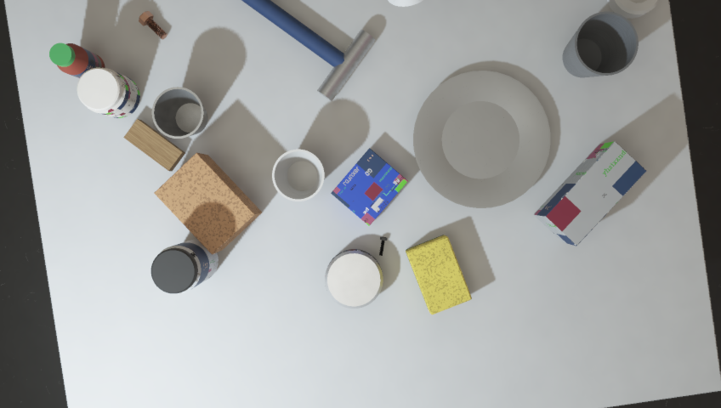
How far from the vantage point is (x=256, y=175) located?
3.826 feet

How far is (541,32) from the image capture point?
1.161m

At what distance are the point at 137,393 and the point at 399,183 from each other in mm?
503

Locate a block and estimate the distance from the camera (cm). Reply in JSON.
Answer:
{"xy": [154, 144], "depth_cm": 114.3}

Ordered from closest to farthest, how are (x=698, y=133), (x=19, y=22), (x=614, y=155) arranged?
(x=614, y=155) → (x=19, y=22) → (x=698, y=133)

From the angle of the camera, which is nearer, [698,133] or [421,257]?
[421,257]

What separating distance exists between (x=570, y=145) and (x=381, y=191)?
29.2cm

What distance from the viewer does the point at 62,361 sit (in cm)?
117.2

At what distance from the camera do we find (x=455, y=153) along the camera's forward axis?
116.1cm

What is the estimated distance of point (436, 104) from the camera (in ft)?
3.777

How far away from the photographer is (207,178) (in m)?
1.082

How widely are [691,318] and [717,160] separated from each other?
31.59 inches

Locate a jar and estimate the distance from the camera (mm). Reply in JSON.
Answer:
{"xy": [108, 93], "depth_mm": 1066}

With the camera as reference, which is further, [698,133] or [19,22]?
[698,133]

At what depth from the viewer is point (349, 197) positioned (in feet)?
3.736

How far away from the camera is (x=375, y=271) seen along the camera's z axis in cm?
113.4

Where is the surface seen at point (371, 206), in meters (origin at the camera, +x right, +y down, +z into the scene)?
(0.015, 0.003, 1.139)

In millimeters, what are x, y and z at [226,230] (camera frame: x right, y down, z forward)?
(-186, 37, 1084)

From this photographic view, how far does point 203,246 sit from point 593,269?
22.66 inches
